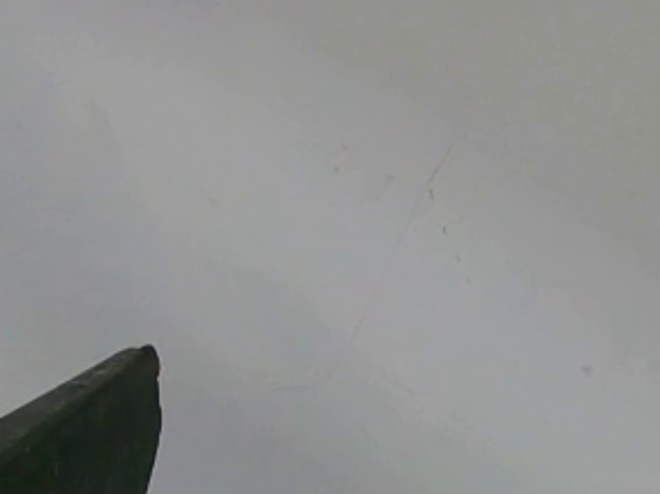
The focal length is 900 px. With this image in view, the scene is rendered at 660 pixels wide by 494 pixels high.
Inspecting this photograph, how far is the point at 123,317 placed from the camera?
524mm

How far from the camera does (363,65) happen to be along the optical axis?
1.501 feet

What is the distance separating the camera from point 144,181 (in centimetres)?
51.5

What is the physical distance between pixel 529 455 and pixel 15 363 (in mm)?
312

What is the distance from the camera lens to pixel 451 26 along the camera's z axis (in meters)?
0.44

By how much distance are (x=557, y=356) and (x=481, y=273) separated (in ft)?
0.18

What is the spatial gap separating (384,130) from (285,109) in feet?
0.19

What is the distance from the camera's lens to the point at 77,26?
52.8 cm

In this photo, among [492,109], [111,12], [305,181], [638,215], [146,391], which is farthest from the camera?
[111,12]

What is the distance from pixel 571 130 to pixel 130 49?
24.9cm

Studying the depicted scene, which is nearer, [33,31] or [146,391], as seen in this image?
[146,391]

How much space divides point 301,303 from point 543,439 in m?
0.14

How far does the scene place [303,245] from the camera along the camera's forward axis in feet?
1.56

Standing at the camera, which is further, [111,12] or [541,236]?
[111,12]

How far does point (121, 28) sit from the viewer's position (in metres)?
0.52

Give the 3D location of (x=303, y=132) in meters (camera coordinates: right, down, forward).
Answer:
(-0.013, -0.059, 0.473)

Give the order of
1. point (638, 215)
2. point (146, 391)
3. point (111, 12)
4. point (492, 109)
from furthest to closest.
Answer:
point (111, 12)
point (492, 109)
point (638, 215)
point (146, 391)

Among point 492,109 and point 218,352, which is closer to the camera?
point 492,109

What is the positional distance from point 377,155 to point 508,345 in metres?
0.12

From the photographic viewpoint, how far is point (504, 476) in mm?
436

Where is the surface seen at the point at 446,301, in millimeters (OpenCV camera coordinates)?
(58, 27, 444)

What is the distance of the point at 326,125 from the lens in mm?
467

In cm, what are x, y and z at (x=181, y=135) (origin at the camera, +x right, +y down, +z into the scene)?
(-7.9, -6.1, 50.3)
